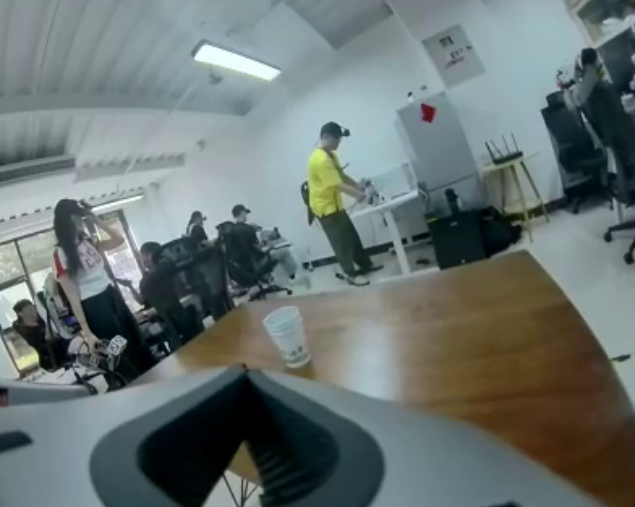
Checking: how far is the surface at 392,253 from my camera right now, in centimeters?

325.5 centimeters

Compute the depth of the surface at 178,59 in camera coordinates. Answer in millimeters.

1746 millimeters

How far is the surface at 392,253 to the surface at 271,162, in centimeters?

217.5 centimeters

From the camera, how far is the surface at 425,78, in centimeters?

248.4 centimeters

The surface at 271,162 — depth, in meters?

3.568 meters

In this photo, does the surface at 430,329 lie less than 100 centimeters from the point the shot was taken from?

yep

